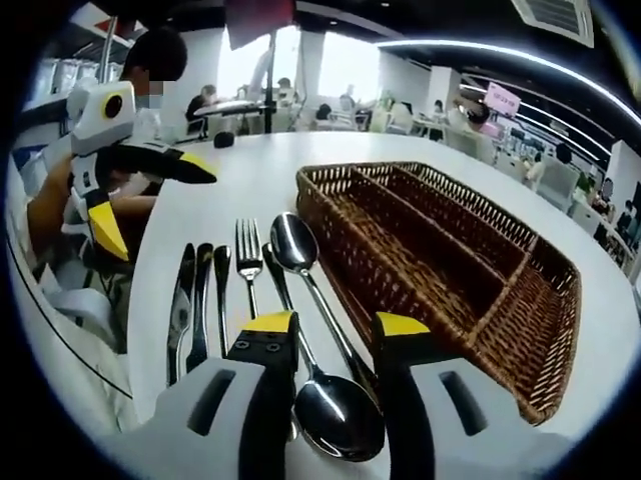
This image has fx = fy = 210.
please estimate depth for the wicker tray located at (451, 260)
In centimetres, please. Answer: 17.5 centimetres
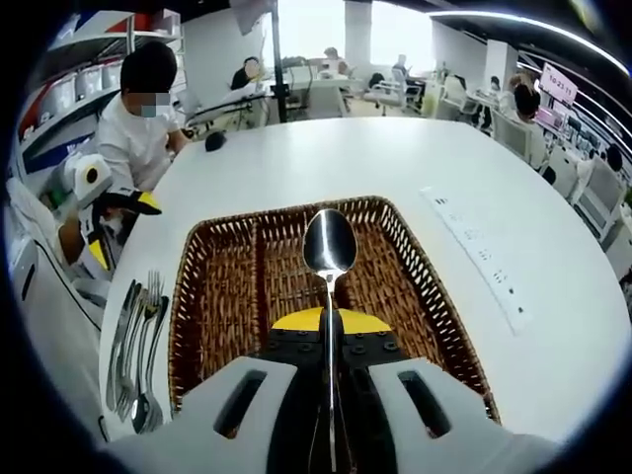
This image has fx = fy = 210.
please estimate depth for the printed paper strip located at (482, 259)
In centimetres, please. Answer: 23.9 centimetres
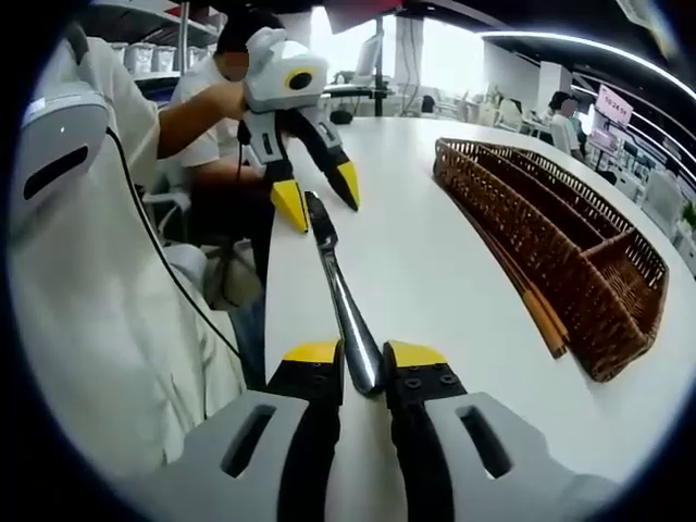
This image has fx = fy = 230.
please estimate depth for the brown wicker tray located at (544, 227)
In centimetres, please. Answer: 13.8 centimetres
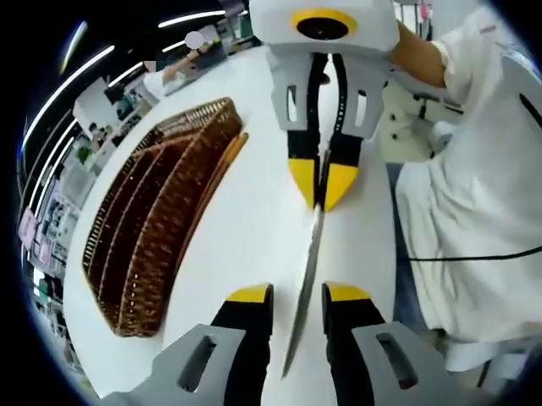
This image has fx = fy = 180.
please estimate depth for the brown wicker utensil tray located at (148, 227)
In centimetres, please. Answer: 13.1 centimetres
